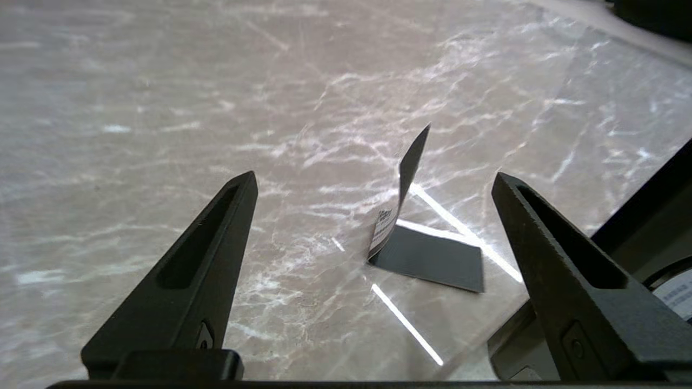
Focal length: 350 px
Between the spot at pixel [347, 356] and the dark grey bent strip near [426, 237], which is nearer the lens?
The spot at pixel [347, 356]
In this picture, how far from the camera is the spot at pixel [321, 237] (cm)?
Roughly 19.0 cm
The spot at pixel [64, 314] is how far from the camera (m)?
Roughly 0.139 m
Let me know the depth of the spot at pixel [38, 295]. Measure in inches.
Roughly 5.6 in
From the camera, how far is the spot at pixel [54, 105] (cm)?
Roughly 24.3 cm
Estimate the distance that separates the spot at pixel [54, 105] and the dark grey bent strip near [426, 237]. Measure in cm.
Roughly 26.6 cm
